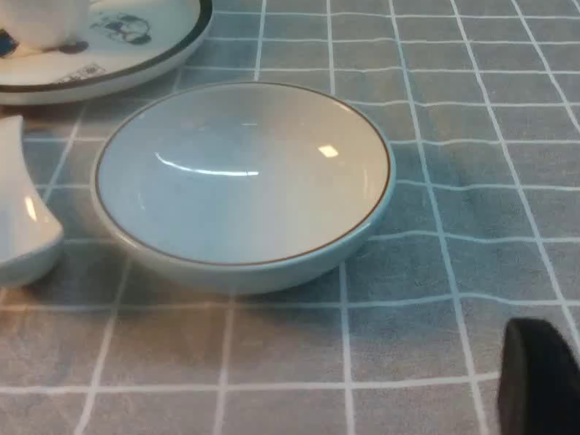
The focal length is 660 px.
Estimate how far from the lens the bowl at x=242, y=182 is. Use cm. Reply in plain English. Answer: The bowl at x=242, y=182 has a depth from the camera of 32.4 centimetres.
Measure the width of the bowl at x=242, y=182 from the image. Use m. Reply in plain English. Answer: Side to side, the width of the bowl at x=242, y=182 is about 0.126 metres.
